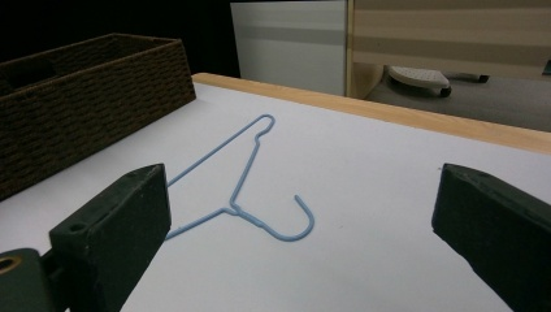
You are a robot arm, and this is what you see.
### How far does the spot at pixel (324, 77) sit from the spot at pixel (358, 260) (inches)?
I'd say 56.2 inches.

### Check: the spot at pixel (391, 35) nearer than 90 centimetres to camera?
Nope

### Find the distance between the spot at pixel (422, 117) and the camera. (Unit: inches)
It's roughly 18.0 inches from the lens.

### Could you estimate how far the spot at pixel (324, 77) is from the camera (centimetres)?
Roughly 156.2 centimetres.

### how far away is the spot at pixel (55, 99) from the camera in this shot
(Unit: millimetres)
Roughly 396 millimetres.

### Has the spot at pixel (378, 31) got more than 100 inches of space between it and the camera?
Nope

